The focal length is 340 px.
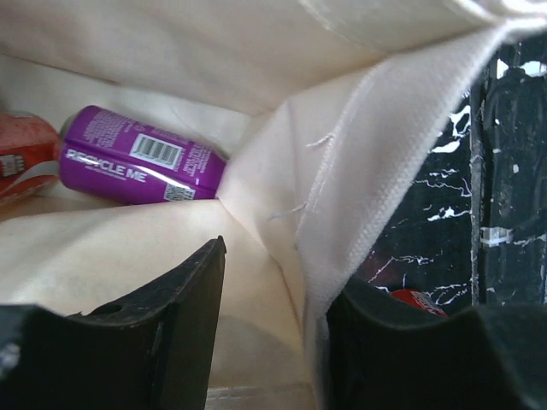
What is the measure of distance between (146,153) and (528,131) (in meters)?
0.339

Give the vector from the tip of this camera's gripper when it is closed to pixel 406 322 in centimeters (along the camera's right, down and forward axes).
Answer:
(2.9, 0.4, -8.4)

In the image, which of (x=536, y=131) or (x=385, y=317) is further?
(x=536, y=131)

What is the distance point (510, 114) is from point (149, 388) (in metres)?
0.365

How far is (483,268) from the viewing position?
344 mm

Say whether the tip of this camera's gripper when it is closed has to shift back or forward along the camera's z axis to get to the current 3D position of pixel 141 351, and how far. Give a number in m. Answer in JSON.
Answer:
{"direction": "back", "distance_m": 0.093}

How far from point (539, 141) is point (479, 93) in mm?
79

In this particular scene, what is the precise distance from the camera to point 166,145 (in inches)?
9.00

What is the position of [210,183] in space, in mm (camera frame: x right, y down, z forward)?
(-40, -17, 234)

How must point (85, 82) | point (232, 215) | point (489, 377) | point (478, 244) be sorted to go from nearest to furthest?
point (489, 377), point (232, 215), point (85, 82), point (478, 244)

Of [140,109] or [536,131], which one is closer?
[140,109]

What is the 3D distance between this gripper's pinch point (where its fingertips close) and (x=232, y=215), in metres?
0.070

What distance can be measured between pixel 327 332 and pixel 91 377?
63 mm

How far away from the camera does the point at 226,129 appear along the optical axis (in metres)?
0.279

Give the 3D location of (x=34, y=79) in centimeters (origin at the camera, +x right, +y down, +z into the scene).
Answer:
(-18.3, -10.1, 25.9)

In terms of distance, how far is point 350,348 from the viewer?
7.2 cm

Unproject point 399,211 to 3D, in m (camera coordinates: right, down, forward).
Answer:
(0.127, 0.004, 0.319)

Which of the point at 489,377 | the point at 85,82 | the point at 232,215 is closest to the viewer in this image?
the point at 489,377

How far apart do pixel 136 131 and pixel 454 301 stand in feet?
1.135

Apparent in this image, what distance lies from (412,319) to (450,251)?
310 mm

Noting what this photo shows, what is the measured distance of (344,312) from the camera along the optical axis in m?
0.081

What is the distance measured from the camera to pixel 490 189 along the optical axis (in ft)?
1.058

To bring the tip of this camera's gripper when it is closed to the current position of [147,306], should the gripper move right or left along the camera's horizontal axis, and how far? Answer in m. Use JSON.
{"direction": "left", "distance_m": 0.026}

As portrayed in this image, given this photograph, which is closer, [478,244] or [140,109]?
[140,109]

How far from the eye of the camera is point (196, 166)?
0.757 feet

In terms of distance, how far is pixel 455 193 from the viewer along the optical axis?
319 millimetres

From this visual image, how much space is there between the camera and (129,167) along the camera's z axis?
8.82 inches
